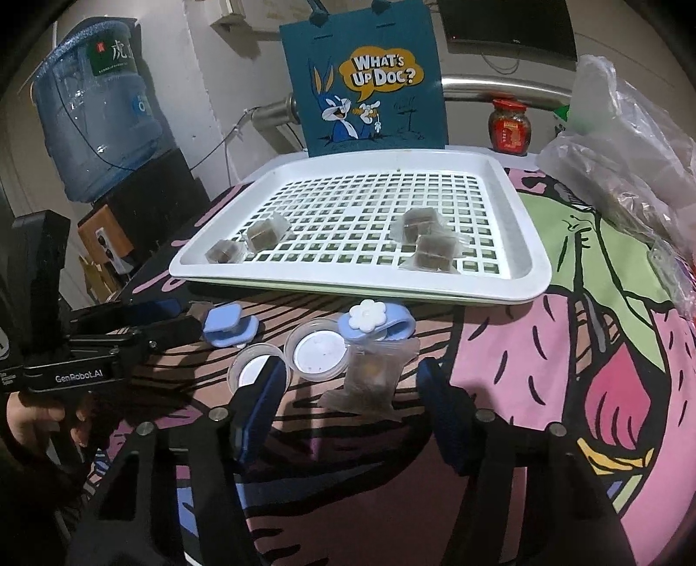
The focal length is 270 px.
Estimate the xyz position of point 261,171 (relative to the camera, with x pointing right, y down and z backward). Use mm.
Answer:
(-191, -260, -513)

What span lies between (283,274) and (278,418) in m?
0.087

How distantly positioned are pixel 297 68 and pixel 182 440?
522 millimetres

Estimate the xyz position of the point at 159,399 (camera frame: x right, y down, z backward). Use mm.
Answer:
(-145, 82, -153)

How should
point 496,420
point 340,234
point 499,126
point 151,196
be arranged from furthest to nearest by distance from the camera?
point 151,196 > point 499,126 > point 340,234 > point 496,420

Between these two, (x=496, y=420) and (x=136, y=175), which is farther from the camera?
(x=136, y=175)

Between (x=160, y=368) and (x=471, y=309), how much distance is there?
24.3cm

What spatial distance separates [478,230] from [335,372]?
0.161 m

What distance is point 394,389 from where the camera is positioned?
5.36 inches

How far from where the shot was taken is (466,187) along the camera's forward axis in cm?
26.3

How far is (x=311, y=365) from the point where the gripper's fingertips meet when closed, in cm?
3.5

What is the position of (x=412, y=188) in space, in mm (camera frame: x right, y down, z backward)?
(70, -116, -279)

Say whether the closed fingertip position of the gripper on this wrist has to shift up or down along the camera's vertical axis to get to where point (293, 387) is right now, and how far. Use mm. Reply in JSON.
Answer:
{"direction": "down", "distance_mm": 20}

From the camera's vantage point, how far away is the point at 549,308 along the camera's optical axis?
14.6 cm

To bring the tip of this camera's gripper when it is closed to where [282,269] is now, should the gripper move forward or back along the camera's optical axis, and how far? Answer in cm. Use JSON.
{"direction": "forward", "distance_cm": 3.9}

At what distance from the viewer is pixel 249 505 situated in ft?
0.323

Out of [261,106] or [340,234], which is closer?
[340,234]

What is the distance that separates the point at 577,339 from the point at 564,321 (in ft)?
0.055

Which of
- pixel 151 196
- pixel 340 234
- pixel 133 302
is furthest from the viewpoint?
pixel 151 196

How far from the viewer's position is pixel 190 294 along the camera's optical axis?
9.39 inches

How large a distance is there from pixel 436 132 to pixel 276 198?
0.918 ft

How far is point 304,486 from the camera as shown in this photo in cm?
10.5

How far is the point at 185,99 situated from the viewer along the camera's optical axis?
38.1 centimetres

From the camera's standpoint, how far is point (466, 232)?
204 mm

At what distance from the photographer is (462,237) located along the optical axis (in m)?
0.200

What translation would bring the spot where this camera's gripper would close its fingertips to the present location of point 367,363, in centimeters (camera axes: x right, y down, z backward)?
(0.9, 0.2, -1.3)

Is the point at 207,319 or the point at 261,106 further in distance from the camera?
the point at 261,106
